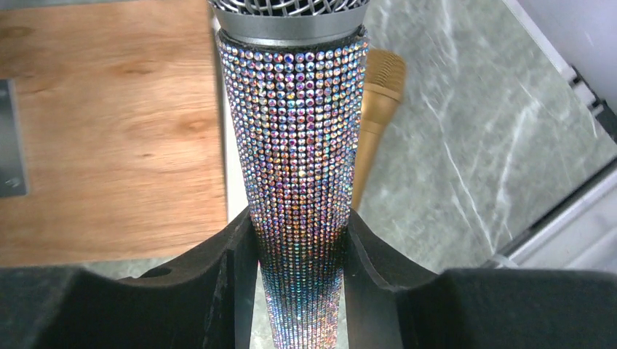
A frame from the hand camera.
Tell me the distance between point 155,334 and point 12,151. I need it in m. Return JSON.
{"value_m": 0.320}
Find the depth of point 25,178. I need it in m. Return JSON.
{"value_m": 0.272}
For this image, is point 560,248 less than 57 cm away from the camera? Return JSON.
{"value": true}
